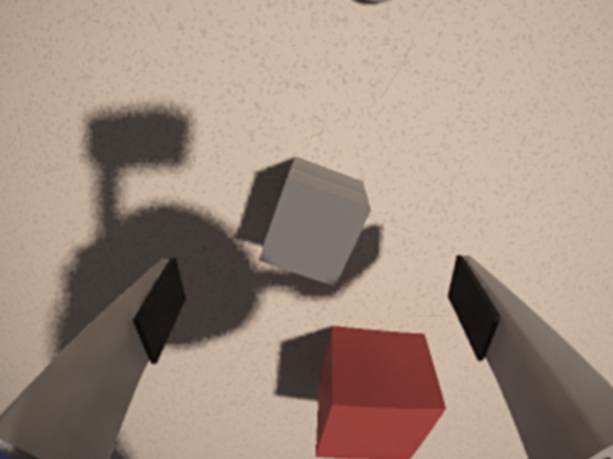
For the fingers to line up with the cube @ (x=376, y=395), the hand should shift 26 mm to the right.
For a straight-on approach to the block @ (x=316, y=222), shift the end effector 0 mm to the left and 14 mm up.
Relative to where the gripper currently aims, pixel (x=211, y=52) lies 42 mm to the left and 72 mm up.
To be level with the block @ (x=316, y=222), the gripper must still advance 15 mm.
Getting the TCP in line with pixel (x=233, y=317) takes 44 mm to the left and 58 mm down.
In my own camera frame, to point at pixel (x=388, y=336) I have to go down.
